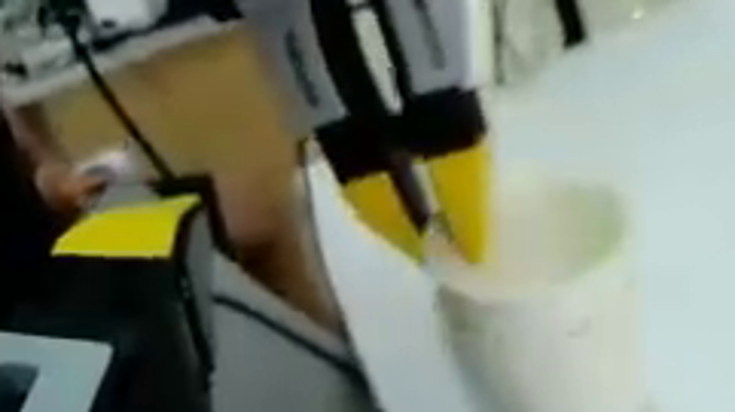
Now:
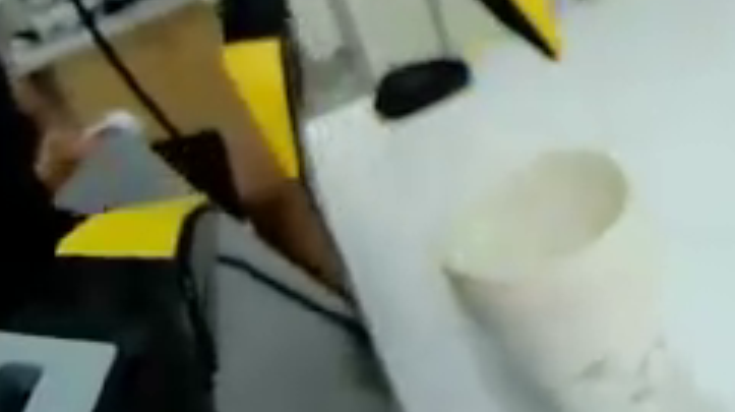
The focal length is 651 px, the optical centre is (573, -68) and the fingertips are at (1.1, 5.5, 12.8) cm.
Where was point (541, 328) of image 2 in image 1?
[538, 356]
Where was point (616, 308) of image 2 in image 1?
[613, 341]
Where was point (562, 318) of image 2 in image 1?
[560, 347]
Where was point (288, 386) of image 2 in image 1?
out of view
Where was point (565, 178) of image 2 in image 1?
[564, 205]
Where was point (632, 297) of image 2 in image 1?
[629, 332]
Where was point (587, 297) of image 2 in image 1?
[585, 325]
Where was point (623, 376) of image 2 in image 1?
out of view
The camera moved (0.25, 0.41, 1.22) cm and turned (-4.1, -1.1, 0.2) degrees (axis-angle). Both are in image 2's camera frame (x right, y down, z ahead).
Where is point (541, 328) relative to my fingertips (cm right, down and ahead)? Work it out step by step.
Same point in image 1: (538, 356)
Lens distortion: too large to triangulate
Depth ~ 18.1 cm
Right of the camera ~ -1.0 cm
Down from the camera ~ 12.7 cm
Offset = (right, down, depth) - fingertips = (-1.0, 12.7, 18.1) - (1.1, 5.5, 12.8) = (-2.1, 7.2, 5.3) cm
Would closing now pinch that exact spot? no
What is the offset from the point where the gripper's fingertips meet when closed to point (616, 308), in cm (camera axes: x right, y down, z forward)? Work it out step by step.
Same point in image 1: (613, 341)
Lens distortion: too large to triangulate
Depth ~ 18.6 cm
Right of the camera ~ 1.4 cm
Down from the camera ~ 12.3 cm
Offset = (right, down, depth) - fingertips = (1.4, 12.3, 18.6) - (1.1, 5.5, 12.8) = (0.3, 6.8, 5.8) cm
Would closing now pinch that exact spot? no
